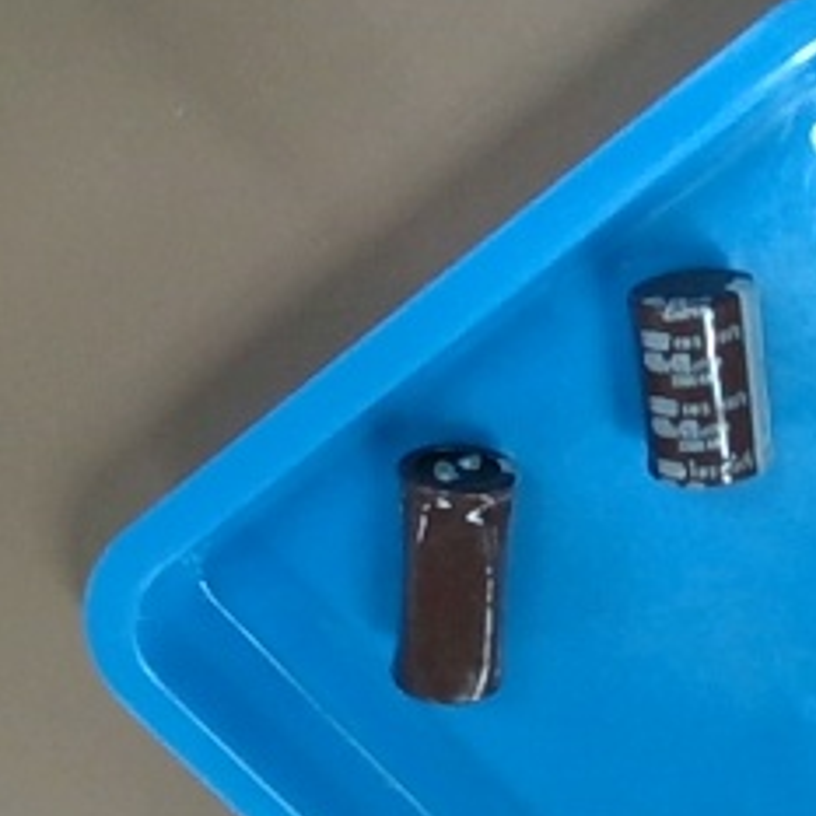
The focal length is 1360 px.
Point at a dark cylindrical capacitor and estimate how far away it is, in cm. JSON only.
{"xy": [457, 488], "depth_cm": 32.1}
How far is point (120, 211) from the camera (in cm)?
32.9
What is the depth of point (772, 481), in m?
0.346
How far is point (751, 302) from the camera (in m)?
0.308
